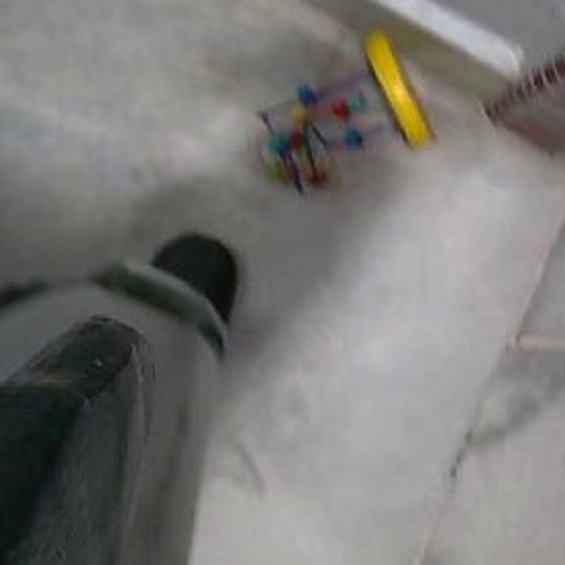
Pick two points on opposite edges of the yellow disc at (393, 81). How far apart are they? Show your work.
True size ≈ 8.0 cm
Edges: (370, 33), (423, 143)
Size in the image = √((423 - 370)² + (143 - 33)²) = 122 px
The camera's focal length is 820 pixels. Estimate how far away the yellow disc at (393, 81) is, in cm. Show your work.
Distance = focal length × true size / size in the image = 820 × 8.0 / 122 = 53.8 cm
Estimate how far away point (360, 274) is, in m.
0.629
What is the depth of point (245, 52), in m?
0.609
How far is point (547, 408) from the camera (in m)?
0.645
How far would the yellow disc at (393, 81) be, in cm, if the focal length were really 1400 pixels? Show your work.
Distance = focal length × true size / size in the image = 1400 × 8.0 / 122 = 91.8 cm
